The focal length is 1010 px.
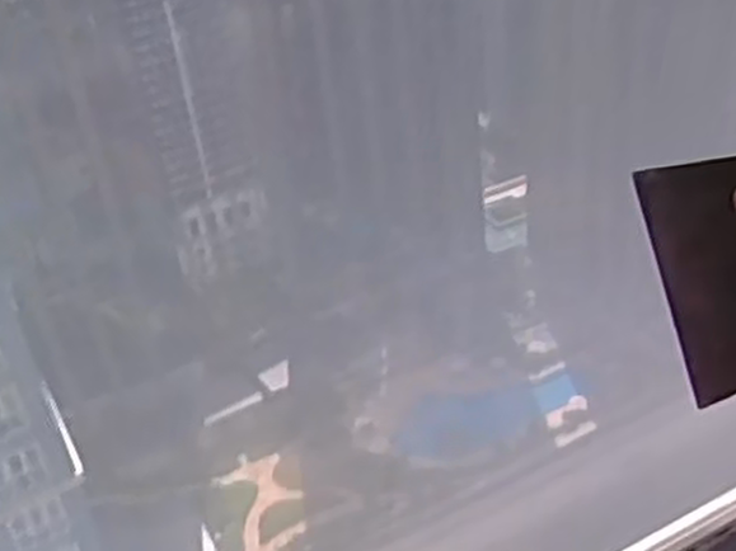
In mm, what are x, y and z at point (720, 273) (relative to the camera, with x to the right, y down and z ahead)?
(199, -1, 565)

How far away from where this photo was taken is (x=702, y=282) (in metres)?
0.568

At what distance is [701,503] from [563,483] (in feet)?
0.618

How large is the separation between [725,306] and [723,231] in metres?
0.043

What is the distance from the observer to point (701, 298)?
0.566 metres

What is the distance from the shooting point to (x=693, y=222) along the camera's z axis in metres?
0.575

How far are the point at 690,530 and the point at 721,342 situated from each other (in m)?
0.877

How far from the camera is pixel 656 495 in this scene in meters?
1.403

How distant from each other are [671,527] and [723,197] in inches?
35.86

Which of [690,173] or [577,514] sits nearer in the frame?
[690,173]

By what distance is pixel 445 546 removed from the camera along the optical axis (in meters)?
1.400

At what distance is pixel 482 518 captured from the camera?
1.423 m

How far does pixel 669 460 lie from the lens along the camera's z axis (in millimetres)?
1418

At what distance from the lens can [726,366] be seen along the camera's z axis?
1.818 ft

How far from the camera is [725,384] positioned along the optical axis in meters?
0.554

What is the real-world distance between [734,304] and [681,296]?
0.028 m

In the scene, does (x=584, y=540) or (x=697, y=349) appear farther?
(x=584, y=540)

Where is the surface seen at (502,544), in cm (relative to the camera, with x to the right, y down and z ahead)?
(18.9, 37.6, 141.0)

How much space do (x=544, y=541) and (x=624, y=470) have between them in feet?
0.500

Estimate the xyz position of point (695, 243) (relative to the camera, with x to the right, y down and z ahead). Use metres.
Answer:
(0.187, -0.019, 0.573)

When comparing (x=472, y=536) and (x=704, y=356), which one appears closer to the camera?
(x=704, y=356)
